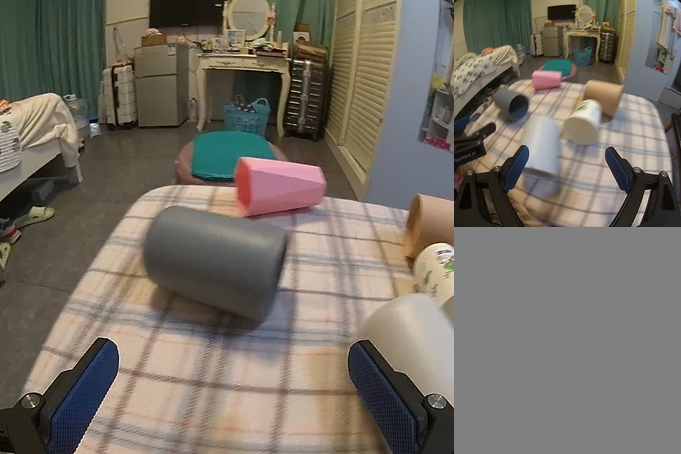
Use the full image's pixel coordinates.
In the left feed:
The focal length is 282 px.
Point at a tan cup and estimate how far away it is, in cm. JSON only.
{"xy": [449, 230], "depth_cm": 22.2}
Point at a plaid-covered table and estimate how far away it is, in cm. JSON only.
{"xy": [225, 415], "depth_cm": 15.9}
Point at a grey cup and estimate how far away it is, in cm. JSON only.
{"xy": [216, 262], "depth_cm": 18.3}
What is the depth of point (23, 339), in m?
0.716
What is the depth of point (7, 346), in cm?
68.1
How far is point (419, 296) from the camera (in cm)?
15.4
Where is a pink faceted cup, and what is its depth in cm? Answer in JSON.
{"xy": [279, 191], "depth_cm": 30.0}
